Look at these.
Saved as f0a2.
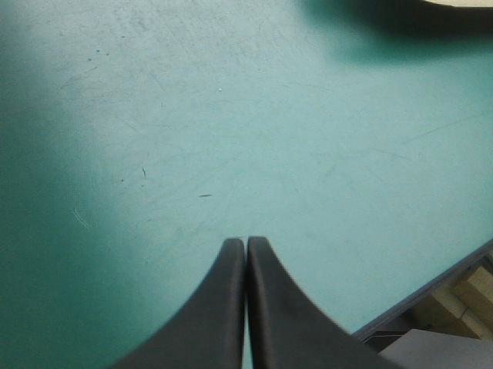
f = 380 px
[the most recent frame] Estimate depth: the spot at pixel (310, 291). Roughly 9.7 in.
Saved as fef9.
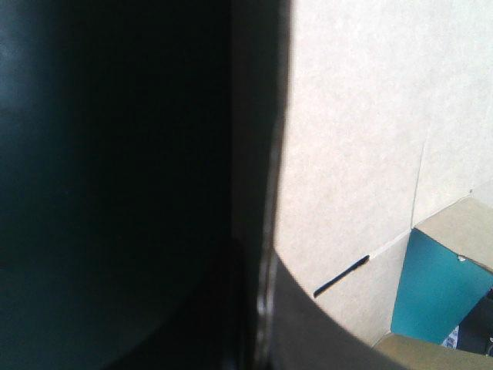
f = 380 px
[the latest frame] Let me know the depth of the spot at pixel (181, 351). 2.5 in or so.
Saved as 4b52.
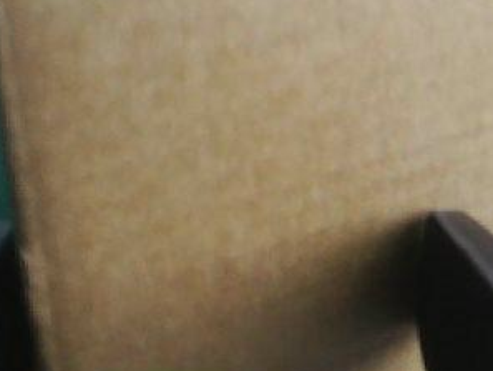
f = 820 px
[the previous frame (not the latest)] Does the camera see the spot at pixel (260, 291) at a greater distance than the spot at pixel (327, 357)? yes
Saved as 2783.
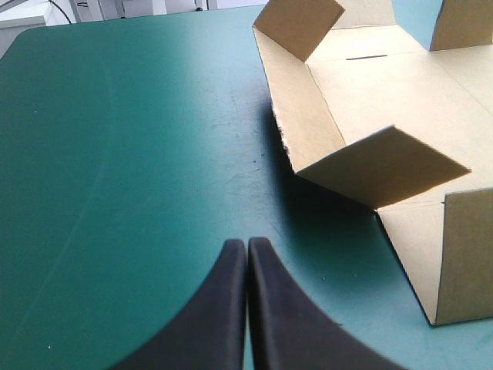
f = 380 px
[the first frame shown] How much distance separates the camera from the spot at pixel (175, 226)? Close to 10.5 in.
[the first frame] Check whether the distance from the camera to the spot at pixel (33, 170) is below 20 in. yes
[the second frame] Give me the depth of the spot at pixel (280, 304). 3.1 in.
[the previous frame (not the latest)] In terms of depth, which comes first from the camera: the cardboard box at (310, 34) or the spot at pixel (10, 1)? It's the spot at pixel (10, 1).
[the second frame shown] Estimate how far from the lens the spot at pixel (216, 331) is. I'd say 2.7 in.
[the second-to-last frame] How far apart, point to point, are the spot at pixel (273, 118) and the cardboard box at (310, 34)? I'd say 0.5 in.
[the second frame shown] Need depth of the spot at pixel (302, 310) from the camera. Maybe 3.0 in.
